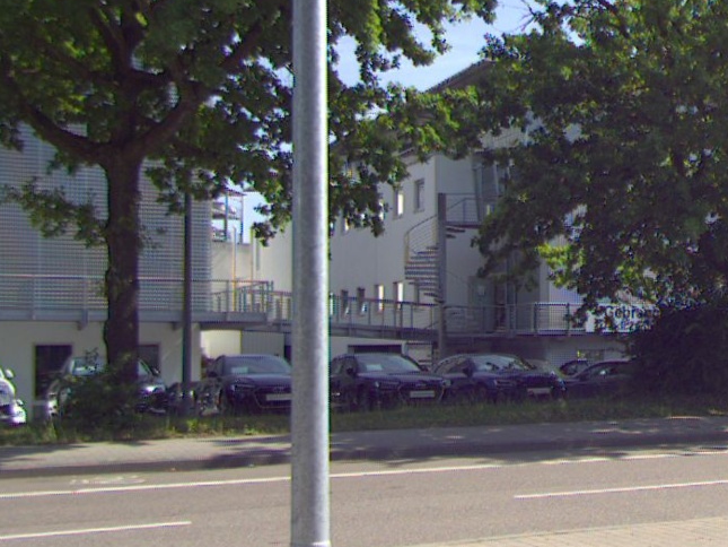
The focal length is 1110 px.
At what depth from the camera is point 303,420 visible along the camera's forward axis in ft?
17.4

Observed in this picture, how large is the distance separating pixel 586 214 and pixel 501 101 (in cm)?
512

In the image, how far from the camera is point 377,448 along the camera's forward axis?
603 inches

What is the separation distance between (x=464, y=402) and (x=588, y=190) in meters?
4.38

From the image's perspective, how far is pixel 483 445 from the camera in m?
15.3

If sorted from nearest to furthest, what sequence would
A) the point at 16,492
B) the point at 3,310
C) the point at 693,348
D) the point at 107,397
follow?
the point at 16,492 < the point at 107,397 < the point at 693,348 < the point at 3,310

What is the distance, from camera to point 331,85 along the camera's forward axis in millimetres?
18762

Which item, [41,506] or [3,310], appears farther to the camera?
[3,310]

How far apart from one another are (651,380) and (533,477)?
13412 mm

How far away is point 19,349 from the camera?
35.5 meters

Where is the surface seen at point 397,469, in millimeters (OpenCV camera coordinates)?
(402, 2071, 12357)

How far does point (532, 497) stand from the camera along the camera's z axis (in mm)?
9292

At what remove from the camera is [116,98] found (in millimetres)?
16924

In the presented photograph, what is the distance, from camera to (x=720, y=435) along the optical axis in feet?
52.0

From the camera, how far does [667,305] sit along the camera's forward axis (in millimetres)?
23070

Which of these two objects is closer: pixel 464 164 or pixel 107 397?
pixel 107 397

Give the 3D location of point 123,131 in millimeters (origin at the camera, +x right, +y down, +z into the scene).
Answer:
(-3509, -2056, 17894)

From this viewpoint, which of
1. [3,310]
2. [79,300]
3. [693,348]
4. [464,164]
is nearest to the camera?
[693,348]

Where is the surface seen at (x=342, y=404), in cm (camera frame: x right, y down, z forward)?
(-31, 220, 1990)

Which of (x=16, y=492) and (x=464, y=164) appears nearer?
(x=16, y=492)

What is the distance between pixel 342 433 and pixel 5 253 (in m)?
21.9

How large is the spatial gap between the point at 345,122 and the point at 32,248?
19.9m

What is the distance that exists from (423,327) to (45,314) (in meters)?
14.0
